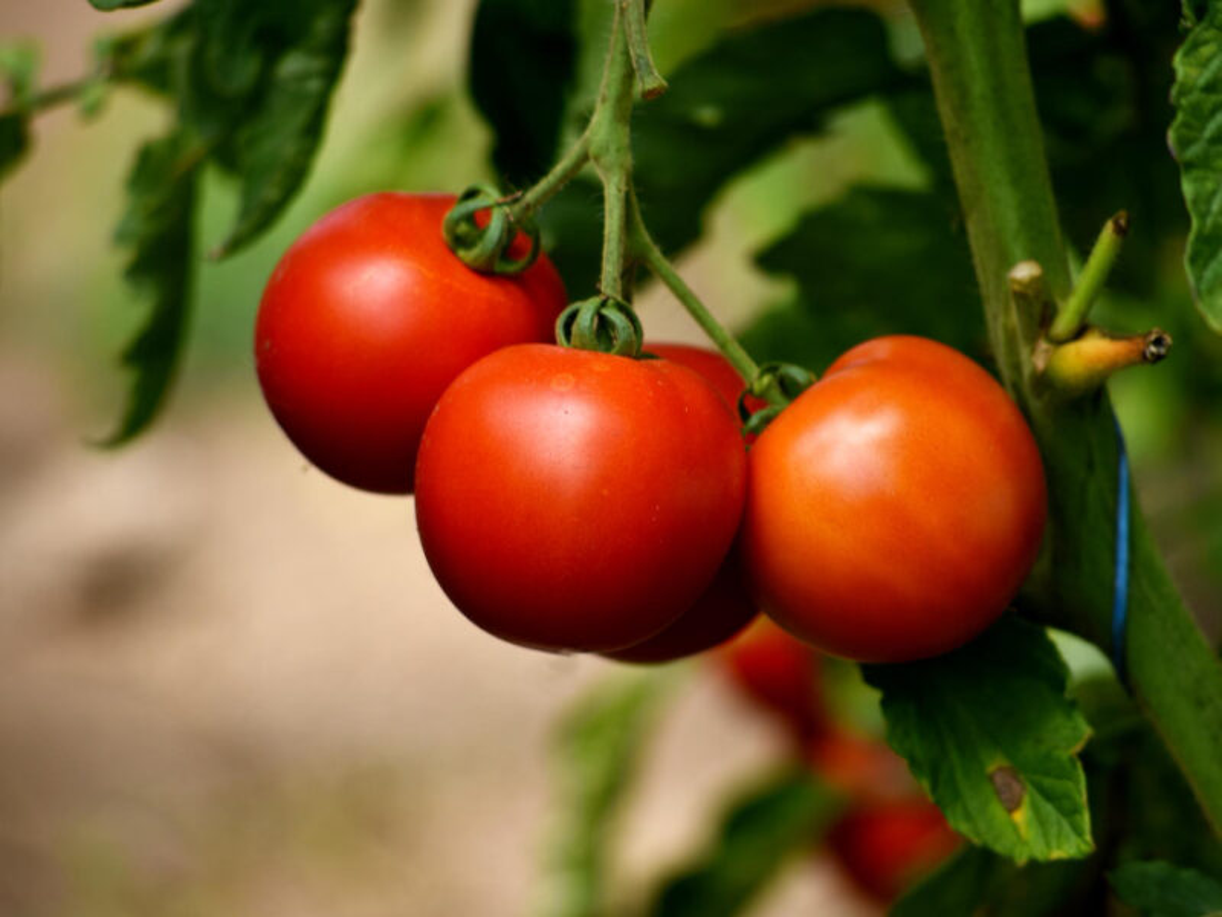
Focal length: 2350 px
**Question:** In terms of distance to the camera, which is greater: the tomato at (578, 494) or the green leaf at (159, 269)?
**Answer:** green leaf

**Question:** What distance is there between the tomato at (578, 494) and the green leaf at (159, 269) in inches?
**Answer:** 7.2

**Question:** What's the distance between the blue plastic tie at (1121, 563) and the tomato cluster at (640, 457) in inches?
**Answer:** 4.3

